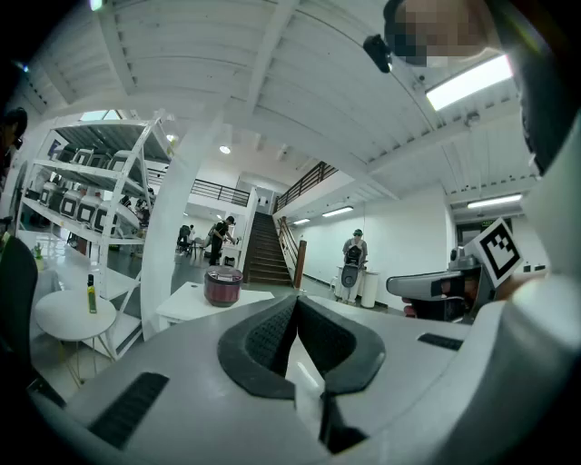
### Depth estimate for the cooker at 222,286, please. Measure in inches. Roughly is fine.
29 in

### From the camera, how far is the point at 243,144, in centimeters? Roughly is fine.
687 cm

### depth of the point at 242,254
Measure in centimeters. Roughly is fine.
305 cm

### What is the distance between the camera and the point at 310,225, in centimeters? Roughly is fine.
598 cm

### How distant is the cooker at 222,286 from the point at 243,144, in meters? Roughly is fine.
8.47 m

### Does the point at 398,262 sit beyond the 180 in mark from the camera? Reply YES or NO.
NO

